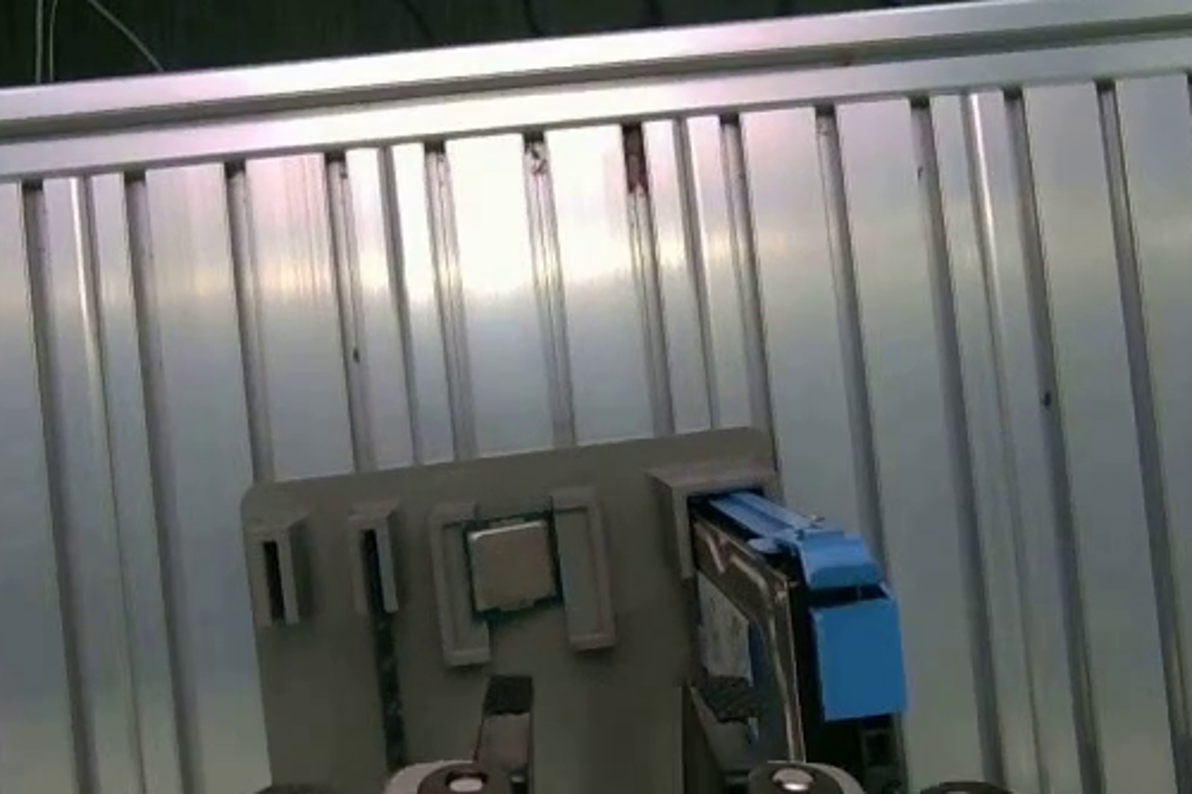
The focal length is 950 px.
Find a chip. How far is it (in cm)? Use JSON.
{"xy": [504, 563], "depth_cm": 35.7}
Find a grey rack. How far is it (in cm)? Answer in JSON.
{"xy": [332, 726], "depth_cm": 36.2}
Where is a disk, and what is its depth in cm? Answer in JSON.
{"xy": [806, 618], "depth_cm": 22.2}
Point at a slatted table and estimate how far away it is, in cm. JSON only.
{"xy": [32, 485], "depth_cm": 37.0}
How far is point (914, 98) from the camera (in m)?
0.390
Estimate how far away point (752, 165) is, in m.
0.384
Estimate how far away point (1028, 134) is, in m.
0.389
